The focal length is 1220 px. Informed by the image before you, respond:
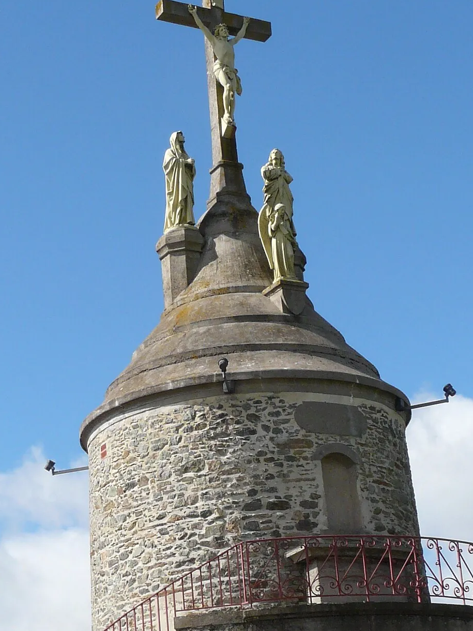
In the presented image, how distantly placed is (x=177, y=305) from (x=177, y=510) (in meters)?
4.60

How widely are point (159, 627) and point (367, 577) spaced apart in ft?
10.2

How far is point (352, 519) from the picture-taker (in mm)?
18247

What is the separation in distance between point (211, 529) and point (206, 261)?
19.3 ft

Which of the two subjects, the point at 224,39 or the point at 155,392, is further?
the point at 224,39

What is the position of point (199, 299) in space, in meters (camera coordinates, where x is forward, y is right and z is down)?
(21.12, -0.64, -0.27)

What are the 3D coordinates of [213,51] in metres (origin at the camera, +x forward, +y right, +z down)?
(23.83, -0.43, -4.95)

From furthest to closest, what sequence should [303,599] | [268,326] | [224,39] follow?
[224,39]
[268,326]
[303,599]

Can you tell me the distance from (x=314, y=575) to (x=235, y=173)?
905 cm

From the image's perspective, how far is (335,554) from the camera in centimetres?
1586

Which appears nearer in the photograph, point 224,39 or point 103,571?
point 103,571

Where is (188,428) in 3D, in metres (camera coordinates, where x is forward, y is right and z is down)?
(18.43, -0.73, 1.71)

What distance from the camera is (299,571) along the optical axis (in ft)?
56.2

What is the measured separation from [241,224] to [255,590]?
770cm

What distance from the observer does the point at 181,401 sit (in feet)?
61.1

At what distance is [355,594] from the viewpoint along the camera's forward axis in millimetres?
16257

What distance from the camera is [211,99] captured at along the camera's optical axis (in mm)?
23562

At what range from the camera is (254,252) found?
21.8 meters

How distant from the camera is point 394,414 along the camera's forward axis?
65.7 feet

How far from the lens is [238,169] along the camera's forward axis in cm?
2300

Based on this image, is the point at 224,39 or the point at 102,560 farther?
the point at 224,39

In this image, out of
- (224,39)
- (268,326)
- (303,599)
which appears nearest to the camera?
(303,599)

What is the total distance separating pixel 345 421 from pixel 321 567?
293cm
